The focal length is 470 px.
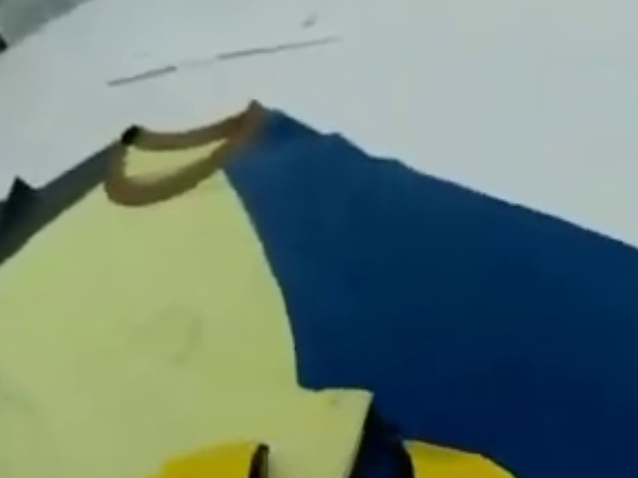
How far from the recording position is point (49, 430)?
0.177 meters

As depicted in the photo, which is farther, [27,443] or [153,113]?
[153,113]

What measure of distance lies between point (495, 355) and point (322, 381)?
5.9cm

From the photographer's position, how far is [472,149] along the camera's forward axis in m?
0.205

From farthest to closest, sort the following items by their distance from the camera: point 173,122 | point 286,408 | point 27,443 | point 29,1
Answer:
1. point 29,1
2. point 173,122
3. point 27,443
4. point 286,408

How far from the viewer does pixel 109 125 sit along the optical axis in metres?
0.390

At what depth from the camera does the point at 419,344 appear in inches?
5.99

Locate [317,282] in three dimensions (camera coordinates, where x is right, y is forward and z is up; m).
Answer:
(0.000, 0.185, -0.017)

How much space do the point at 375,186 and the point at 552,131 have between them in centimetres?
8.7

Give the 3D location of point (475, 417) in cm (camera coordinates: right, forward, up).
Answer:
(4.7, 13.0, -5.4)

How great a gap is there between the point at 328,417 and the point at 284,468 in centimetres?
2.2

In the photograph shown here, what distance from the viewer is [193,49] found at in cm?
42.5

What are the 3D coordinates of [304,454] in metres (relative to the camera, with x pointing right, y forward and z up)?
(-0.005, 0.134, -0.066)

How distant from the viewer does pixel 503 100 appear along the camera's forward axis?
218mm

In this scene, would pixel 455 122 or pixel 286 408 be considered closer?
pixel 286 408

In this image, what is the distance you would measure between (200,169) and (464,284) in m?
0.174

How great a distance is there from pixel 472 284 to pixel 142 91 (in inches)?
14.55

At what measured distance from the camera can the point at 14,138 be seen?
20.78 inches

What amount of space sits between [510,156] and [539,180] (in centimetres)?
2.0

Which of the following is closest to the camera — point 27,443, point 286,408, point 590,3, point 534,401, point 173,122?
point 534,401

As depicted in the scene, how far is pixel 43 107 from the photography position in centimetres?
55.5

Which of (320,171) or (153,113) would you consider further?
(153,113)

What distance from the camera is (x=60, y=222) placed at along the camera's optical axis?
30.6 cm
